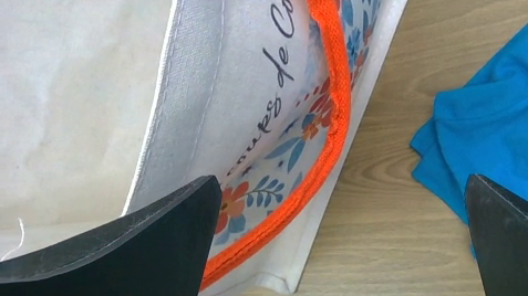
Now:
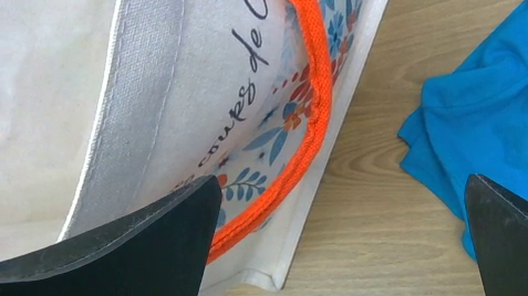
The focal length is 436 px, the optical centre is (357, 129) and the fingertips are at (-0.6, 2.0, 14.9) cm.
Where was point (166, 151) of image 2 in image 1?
[202, 162]
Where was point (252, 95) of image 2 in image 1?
[278, 109]
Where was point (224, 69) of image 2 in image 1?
[255, 85]
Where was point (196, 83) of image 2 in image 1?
[231, 99]
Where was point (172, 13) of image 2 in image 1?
[213, 36]
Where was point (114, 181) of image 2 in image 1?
[158, 190]
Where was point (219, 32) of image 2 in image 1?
[252, 51]
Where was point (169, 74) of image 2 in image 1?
[209, 92]
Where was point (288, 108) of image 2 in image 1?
[307, 119]
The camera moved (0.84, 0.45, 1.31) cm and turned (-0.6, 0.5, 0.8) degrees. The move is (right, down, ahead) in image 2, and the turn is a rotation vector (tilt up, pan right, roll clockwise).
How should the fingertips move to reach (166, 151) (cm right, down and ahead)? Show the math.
In image 1: (202, 162)
Lens distortion: small
Corrected for the turn = (202, 162) rotated by (0.6, -0.5, -0.8) degrees = (198, 160)
Shift in x = 198 - 166 = 32 px
Pixels from centre = 198 - 357 = -159 px
Depth = (focal length * move right - pixels from centre * move ahead) / shift = (436 * 0.84 - (-159) * 1.31) / 32 = (366.24 - (-208.29)) / 32 = 574.53 / 32 = 18.0 cm
Right of the camera = (x - centre x) * depth / focal length = (166 - 357) * 18.0 / 436 = -7.9 cm
Down from the camera = (y - centre y) * depth / focal length = (151 - 129) * 18.0 / 436 = 0.9 cm
From the fingertips = (right, down, depth) - fingertips = (-7.9, 0.9, 18.0) - (-0.6, 2.0, 14.9) = (-7.3, -1.1, 3.1) cm
Between the fingers? no
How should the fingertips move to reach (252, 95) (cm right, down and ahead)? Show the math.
In image 1: (278, 109)
Lens distortion: small
Corrected for the turn = (278, 109) rotated by (0.6, -0.5, -0.8) degrees = (274, 106)
Shift in x = 274 - 252 = 22 px
Pixels from centre = 274 - 357 = -83 px
Depth = (focal length * move right - pixels from centre * move ahead) / shift = (436 * 0.84 - (-83) * 1.31) / 22 = (366.24 - (-108.73)) / 22 = 474.97 / 22 = 21.6 cm
Right of the camera = (x - centre x) * depth / focal length = (252 - 357) * 21.6 / 436 = -5.2 cm
Down from the camera = (y - centre y) * depth / focal length = (95 - 129) * 21.6 / 436 = -1.7 cm
From the fingertips = (right, down, depth) - fingertips = (-5.2, -1.7, 21.6) - (-0.6, 2.0, 14.9) = (-4.6, -3.7, 6.7) cm
Between the fingers? no
